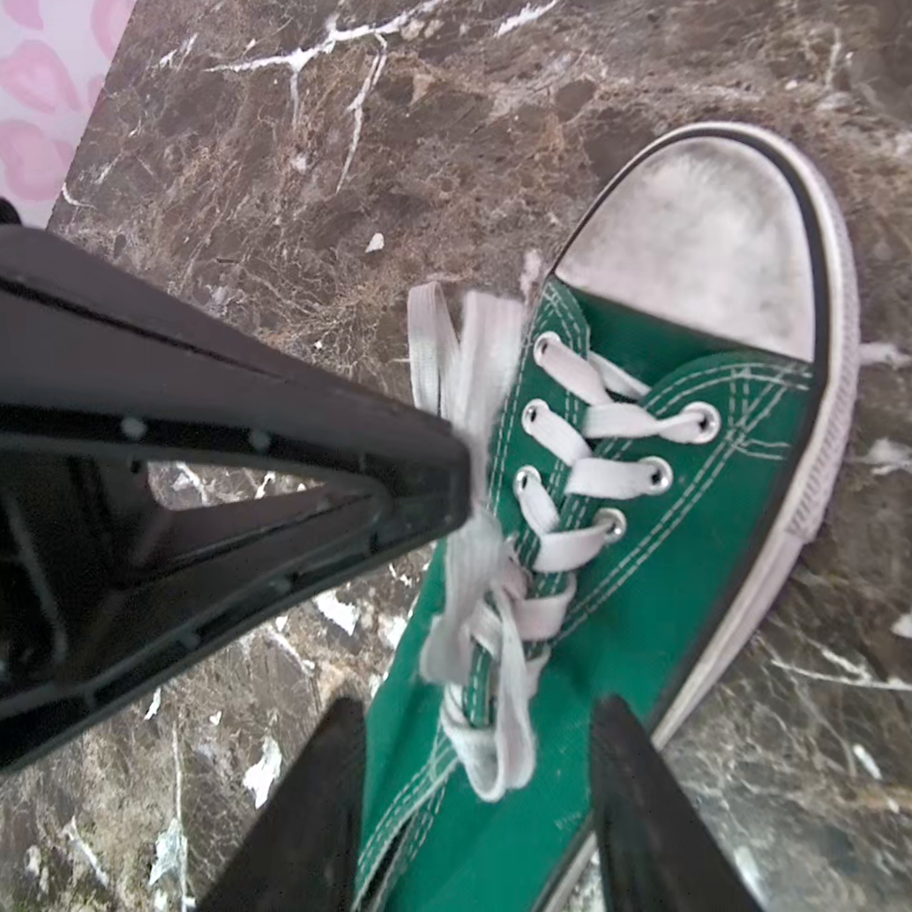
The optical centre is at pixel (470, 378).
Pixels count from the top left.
Q1. hey, could you tell me where the sneaker is compared to the gripper's fingertips? i'd like x, y, z in millimeters, with the camera's axes being x forward, y left, z up.
A1. 49, -45, 42

